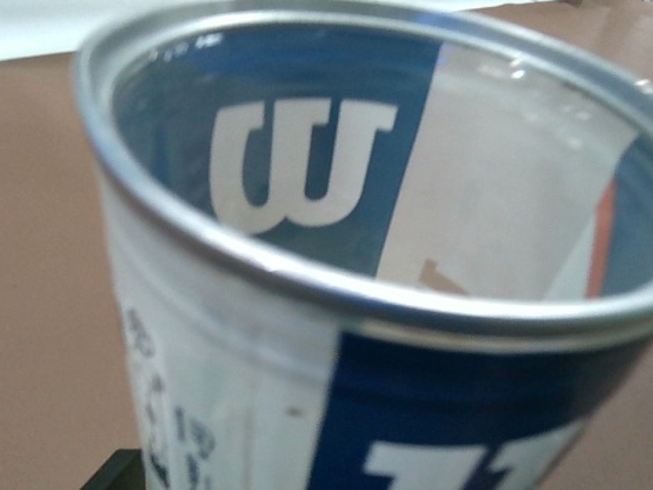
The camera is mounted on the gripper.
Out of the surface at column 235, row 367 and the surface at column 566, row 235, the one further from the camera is the surface at column 566, row 235.
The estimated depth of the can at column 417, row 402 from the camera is seven centimetres.
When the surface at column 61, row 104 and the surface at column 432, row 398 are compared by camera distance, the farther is the surface at column 61, row 104.
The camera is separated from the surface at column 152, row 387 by nine centimetres.
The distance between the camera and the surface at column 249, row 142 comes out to thirteen centimetres.
